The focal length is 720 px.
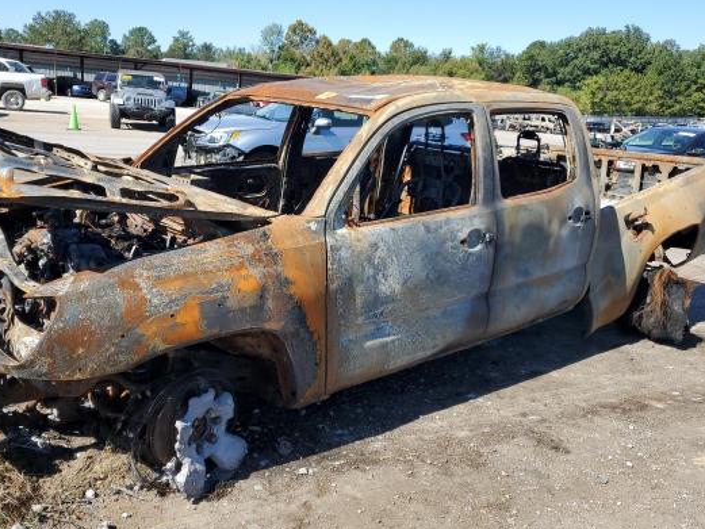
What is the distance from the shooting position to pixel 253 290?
3.12 metres

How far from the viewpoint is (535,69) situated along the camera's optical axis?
72451 millimetres

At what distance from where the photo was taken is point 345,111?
3821mm

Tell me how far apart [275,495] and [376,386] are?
4.47ft

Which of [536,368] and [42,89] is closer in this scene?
[536,368]

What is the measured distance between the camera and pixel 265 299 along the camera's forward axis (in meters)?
3.16

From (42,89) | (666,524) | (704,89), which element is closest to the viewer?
(666,524)

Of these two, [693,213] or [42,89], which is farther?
[42,89]

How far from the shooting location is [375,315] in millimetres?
3610

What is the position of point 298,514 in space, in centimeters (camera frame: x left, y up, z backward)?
(24, -113, -323)

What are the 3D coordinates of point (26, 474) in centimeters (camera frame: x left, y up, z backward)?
(151, -97, -329)

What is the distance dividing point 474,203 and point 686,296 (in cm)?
253

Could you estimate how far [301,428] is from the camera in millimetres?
3978

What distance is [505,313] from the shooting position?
4292 millimetres

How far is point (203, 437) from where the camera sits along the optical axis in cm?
337

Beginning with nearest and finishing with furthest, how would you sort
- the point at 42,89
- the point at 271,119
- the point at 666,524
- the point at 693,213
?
the point at 666,524
the point at 693,213
the point at 271,119
the point at 42,89

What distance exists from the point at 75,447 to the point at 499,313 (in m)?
2.44

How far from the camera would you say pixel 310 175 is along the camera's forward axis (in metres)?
5.15

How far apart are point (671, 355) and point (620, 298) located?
0.77m

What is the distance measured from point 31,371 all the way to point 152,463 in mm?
857

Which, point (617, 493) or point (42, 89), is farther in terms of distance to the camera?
point (42, 89)

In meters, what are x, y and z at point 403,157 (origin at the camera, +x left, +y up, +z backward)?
(-0.33, 0.69, -4.71)

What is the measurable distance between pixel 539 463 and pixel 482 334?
78cm
